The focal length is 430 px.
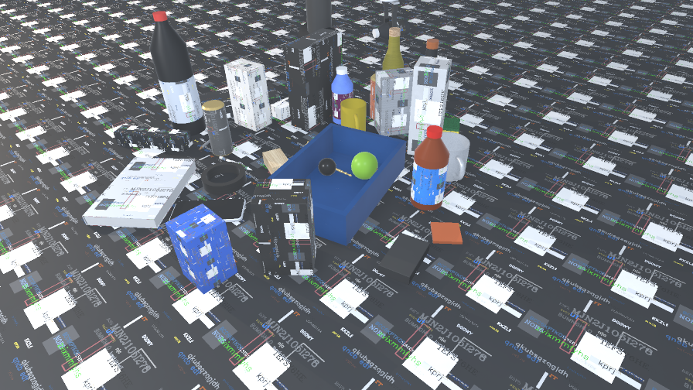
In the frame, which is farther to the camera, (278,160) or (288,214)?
(278,160)

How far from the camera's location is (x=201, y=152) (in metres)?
1.116

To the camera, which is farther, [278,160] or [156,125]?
[156,125]

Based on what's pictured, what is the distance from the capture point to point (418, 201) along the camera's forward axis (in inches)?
35.64

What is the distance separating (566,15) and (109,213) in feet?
6.942

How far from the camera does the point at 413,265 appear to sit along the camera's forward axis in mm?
760

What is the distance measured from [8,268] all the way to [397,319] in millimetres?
719

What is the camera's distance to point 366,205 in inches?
34.35

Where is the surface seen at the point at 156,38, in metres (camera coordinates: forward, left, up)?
(1.038, 0.456, 0.376)

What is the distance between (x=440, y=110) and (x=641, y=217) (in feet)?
1.535

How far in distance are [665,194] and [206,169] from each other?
1023 millimetres

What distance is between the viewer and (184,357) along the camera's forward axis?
0.647 m

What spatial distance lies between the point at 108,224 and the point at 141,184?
11.6cm

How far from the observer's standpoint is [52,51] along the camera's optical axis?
176.3 cm

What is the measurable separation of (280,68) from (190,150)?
587 mm

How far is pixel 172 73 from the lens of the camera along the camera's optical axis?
1074 millimetres

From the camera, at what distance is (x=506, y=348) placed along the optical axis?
649 mm

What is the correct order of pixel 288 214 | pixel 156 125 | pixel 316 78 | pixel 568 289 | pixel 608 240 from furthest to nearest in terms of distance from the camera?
pixel 156 125
pixel 316 78
pixel 608 240
pixel 568 289
pixel 288 214

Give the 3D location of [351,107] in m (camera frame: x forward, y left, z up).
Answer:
(1.165, -0.014, 0.235)

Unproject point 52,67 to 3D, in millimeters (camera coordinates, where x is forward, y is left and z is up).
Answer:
(1616, 1098, 476)

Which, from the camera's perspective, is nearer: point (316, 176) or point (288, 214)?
point (288, 214)

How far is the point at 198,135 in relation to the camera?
46.62 inches

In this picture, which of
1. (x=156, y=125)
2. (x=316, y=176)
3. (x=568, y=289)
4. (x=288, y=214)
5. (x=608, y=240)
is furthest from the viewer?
(x=156, y=125)
